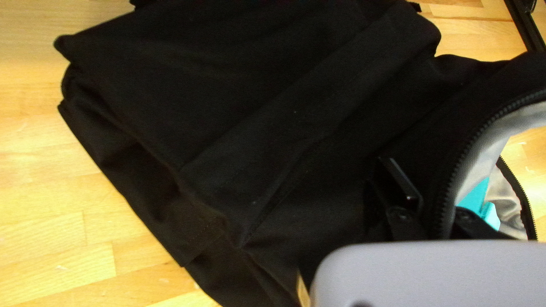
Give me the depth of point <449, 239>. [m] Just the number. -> 0.109
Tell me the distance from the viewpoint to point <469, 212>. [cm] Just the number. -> 11.8
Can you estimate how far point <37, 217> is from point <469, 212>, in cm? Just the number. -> 27.6
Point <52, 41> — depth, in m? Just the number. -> 0.259
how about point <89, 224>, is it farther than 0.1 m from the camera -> yes
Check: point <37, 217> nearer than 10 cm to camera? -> no
